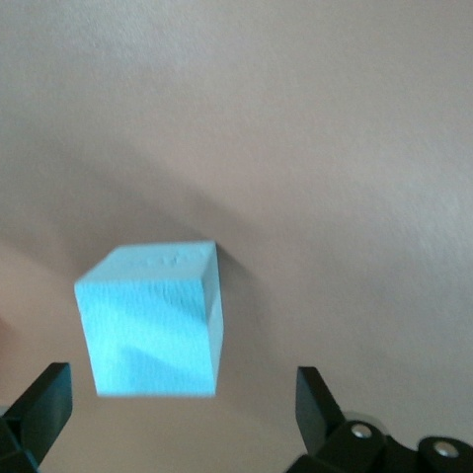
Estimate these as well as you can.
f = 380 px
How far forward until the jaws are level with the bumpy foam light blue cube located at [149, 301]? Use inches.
0.3 inches
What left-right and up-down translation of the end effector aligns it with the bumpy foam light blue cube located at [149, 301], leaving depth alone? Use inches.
left 0.6 inches; up 1.4 inches
